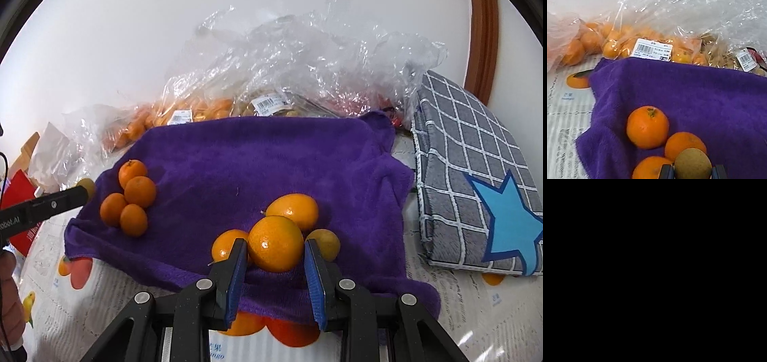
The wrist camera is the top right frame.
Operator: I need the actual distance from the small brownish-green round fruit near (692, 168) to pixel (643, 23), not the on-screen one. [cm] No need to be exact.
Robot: 26 centimeters
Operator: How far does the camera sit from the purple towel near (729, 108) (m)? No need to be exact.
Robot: 0.27 meters
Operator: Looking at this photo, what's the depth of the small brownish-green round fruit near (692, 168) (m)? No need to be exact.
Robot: 0.11 meters
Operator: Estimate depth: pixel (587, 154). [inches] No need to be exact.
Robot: 6 inches
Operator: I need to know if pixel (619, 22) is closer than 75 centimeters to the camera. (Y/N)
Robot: Y
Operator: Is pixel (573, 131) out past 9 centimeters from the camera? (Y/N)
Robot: Y
